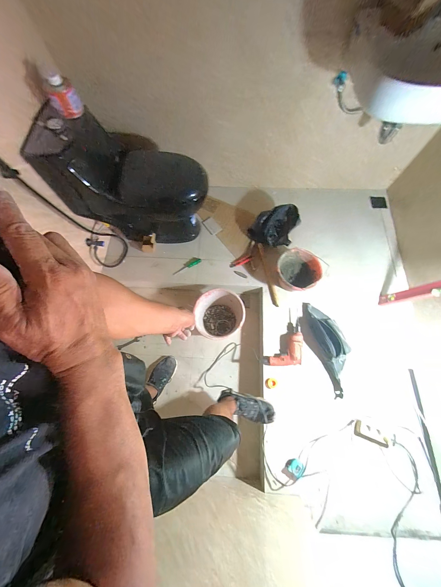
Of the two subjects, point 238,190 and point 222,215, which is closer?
point 222,215

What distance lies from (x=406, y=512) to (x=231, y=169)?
82.24 inches

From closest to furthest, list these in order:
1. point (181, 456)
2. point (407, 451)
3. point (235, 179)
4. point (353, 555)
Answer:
point (181, 456) < point (353, 555) < point (407, 451) < point (235, 179)

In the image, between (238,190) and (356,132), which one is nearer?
(356,132)

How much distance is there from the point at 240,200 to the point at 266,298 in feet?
2.84

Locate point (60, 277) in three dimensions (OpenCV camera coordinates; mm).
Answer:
(-142, -14, 194)

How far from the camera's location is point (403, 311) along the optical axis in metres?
1.26

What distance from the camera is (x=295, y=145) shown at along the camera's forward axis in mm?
1415

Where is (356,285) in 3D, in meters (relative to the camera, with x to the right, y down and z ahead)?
(0.874, -0.052, 1.413)

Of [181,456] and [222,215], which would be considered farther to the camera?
[222,215]

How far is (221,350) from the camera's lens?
4.435ft

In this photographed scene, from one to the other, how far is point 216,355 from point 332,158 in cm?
152.1

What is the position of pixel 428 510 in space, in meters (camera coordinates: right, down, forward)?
(0.894, 0.935, 0.943)

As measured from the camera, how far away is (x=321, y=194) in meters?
1.59

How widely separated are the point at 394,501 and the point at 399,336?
0.78 metres

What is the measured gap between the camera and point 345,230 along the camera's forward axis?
1567 millimetres

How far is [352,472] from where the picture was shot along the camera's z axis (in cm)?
101.6

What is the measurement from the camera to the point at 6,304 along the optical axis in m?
0.17

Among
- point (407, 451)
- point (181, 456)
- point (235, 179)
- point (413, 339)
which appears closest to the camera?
point (181, 456)

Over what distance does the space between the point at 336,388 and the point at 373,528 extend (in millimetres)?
546

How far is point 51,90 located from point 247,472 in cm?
189.4

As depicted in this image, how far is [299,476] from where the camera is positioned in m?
0.98

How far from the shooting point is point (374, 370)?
1.22 m
